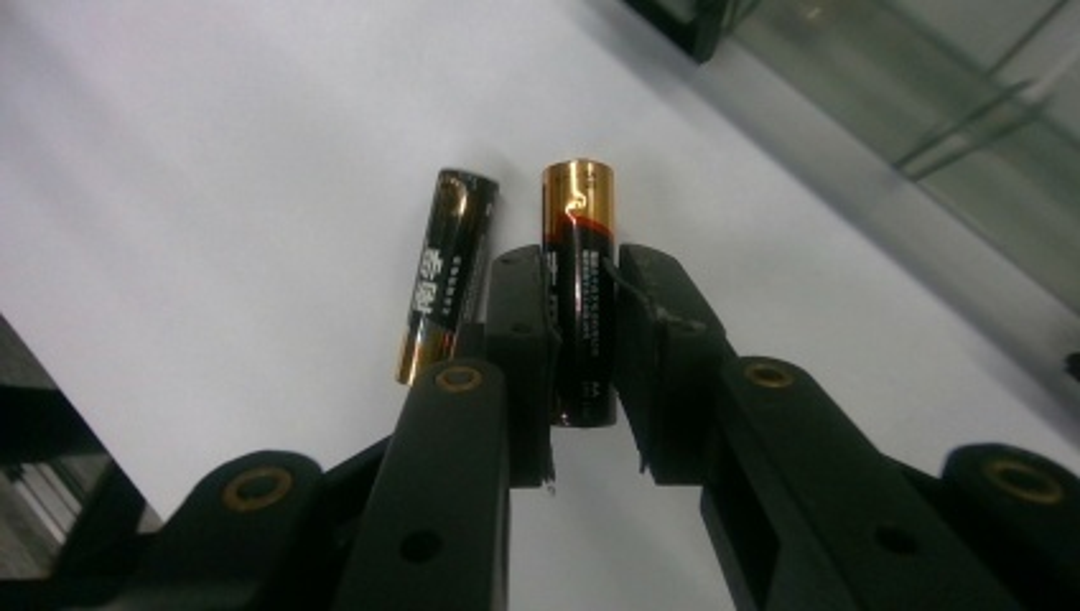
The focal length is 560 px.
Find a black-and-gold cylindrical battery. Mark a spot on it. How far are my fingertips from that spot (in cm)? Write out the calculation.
Where the fingertips would meet: at (583, 337), depth ≈ 11.2 cm
Black-and-gold cylindrical battery: at (579, 182), depth ≈ 10.0 cm
Forward = object depth - fingertip depth = 10.0 - 11.2 = -1.2 cm
Right of the fingertips ≈ -0.2 cm
Down from the fingertips ≈ -2.9 cm
Straight-line distance = √(forward² + right² + down²) = √((-1.2)² + (-0.2)² + (-2.9)²) = 3.1 cm
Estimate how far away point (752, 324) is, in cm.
12.0
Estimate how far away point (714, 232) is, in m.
0.12
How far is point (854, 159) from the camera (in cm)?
11.6
